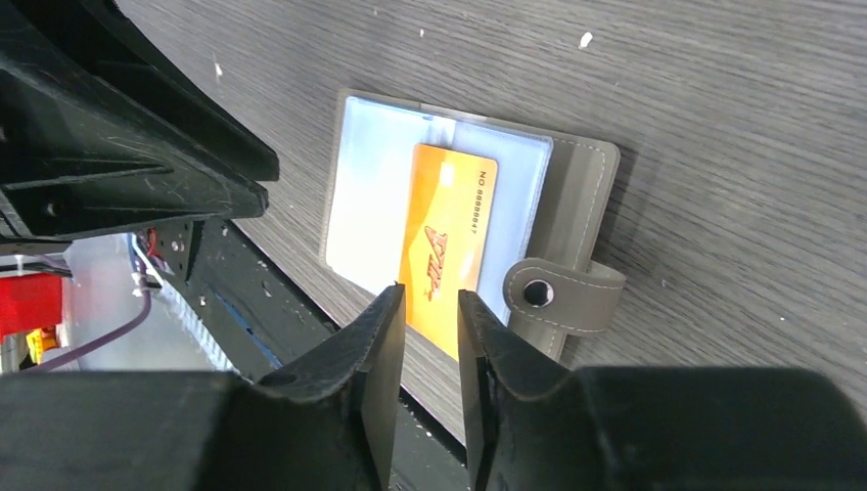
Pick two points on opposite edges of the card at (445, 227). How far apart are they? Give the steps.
Actual size ≈ 8.4 cm
Opposite edges: (428, 337), (457, 152)
Size in the image = √((457 − 428)² + (337 − 152)²) = 187 px
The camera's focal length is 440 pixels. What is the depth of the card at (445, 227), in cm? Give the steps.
Distance from the camera = focal length × actual size / size in the image = 440 × 8.4 / 187 = 19.8 cm
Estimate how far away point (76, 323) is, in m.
0.660
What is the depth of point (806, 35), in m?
0.125
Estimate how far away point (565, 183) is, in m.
0.168
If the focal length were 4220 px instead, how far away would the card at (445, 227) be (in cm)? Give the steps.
Distance from the camera = focal length × actual size / size in the image = 4220 × 8.4 / 187 = 189.6 cm
